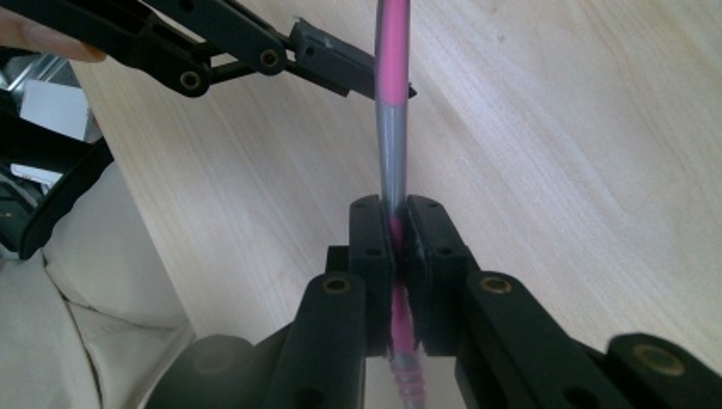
Q: Calculate the distance from the spot at pixel (x=561, y=374) to the spot at pixel (x=63, y=232). Answer in cm. A rough figure will do.
A: Estimated: 42 centimetres.
Q: The spot at pixel (x=586, y=57) or the spot at pixel (x=561, y=374), farther from camera?
A: The spot at pixel (x=586, y=57).
Q: Check whether the distance from the camera to the spot at pixel (x=612, y=237) is below 32 centimetres. Write 1 for yes and 0 for no.
A: 1
Q: Distance, the spot at pixel (x=440, y=89) to the spot at pixel (x=586, y=57) in cm? A rough figure will do.
A: ~7 centimetres
Q: How far from the camera would you say the spot at pixel (x=578, y=169) is in cm? A rough figure will do.
A: Its depth is about 17 centimetres.
Q: The spot at pixel (x=549, y=241) — depth in cm? A rough figure will do.
A: The camera is 17 centimetres from the spot at pixel (x=549, y=241).
Q: Not the pixel distance, the real one: how far is the spot at pixel (x=578, y=169) from the spot at pixel (x=549, y=241) in cm? A rough figure will do.
A: Approximately 4 centimetres.
Q: Along the viewing direction, how far away is the spot at pixel (x=440, y=89) in cm? A rough figure will do.
A: About 19 centimetres from the camera.
